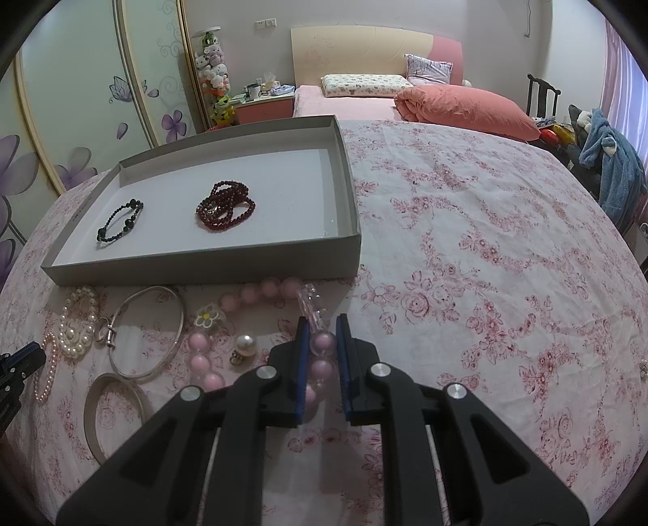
### So how far away from us is the floral tablecloth at [466, 243] in this picture (cm)?
I'd say 16.4 cm.

### Between the spot at pixel [429, 392] and the spot at pixel [374, 87], which is nearer the lens?
The spot at pixel [429, 392] is the nearer one.

### Distance of the spot at pixel [201, 170] from the lens (cm)?
Maybe 25.6 cm.

### Quick one: depth of the spot at pixel [368, 464] (cm)?
It's roughly 8.4 cm from the lens.

### What is the distance between the camera and the spot at pixel [166, 196] (cm)?
I'd estimate 23.0 cm.

### Distance of the spot at pixel [315, 230] from camera < 30 cm?
yes

### Is the spot at pixel [179, 127] at less than 100 cm from the camera?
no

